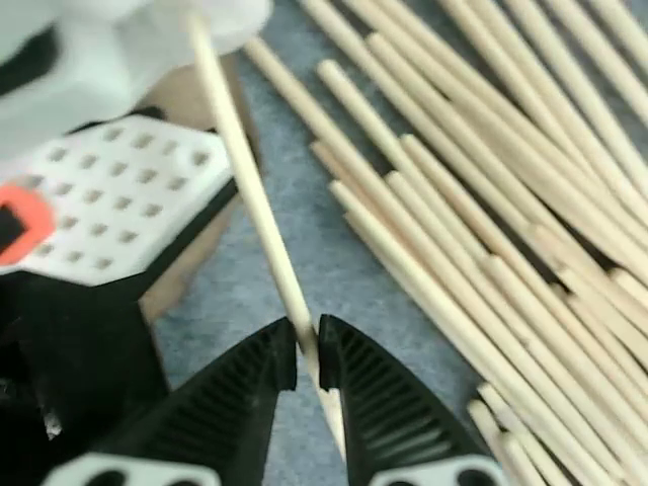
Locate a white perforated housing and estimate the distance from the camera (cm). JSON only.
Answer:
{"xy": [111, 192], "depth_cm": 14.2}

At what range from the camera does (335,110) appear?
15.0 centimetres

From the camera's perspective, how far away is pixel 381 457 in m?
0.081

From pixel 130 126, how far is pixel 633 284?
6.32 inches

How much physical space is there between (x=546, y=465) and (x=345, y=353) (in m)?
0.087

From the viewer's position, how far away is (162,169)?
141 millimetres

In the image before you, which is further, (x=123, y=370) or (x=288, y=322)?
(x=123, y=370)

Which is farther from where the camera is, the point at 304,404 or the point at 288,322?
the point at 304,404

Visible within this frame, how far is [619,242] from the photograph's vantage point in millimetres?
139

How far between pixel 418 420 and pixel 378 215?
0.069 meters

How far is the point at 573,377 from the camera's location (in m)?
0.141

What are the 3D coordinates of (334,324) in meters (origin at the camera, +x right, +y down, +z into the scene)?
(0.000, 0.022, 0.122)

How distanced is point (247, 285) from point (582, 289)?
103 millimetres

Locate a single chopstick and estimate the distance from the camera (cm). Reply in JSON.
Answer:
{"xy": [251, 197], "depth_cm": 12.0}

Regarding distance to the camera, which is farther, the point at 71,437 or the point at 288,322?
the point at 71,437

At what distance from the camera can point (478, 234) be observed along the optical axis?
0.467 ft

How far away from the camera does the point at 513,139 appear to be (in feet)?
0.458

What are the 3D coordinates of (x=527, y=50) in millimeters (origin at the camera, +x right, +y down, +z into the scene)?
(58, -59, 139)

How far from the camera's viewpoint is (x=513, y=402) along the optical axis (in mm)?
145
